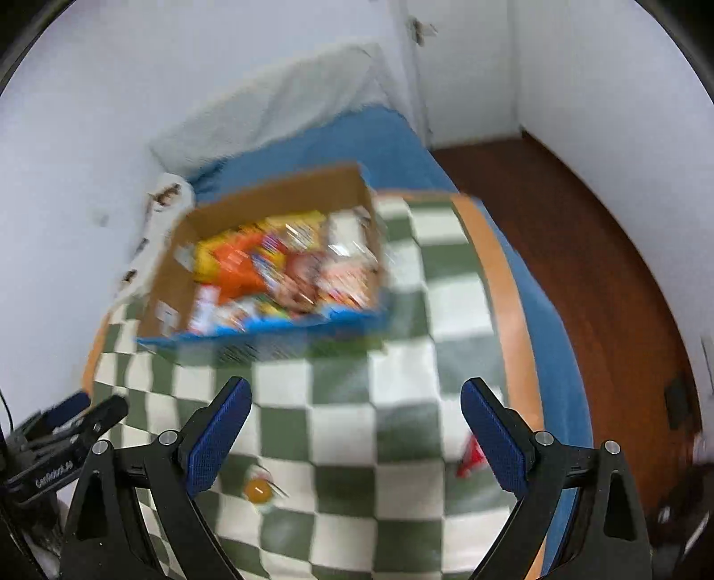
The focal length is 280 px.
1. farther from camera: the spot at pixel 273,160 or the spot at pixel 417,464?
the spot at pixel 273,160
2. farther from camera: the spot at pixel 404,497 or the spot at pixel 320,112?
the spot at pixel 320,112
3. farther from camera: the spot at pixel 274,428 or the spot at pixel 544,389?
the spot at pixel 274,428
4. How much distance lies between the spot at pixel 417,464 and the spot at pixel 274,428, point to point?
187 mm
